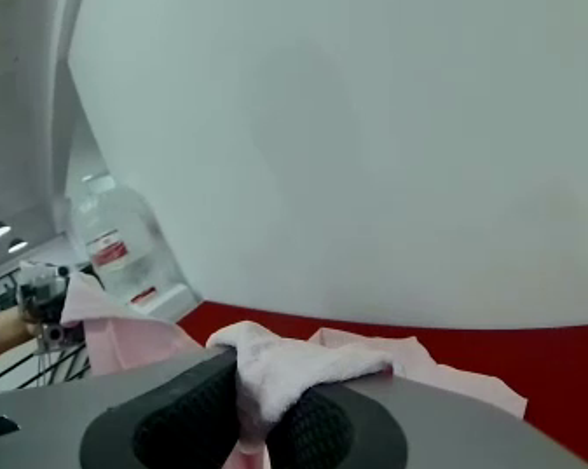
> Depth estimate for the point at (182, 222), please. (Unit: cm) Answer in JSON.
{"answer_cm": 76.8}
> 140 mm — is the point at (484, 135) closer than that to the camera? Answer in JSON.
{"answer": false}
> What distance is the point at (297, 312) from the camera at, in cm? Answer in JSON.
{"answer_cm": 64.1}
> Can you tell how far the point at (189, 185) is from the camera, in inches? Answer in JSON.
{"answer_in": 25.8}
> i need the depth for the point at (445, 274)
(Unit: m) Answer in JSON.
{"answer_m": 0.383}
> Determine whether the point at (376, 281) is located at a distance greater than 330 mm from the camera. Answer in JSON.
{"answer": true}
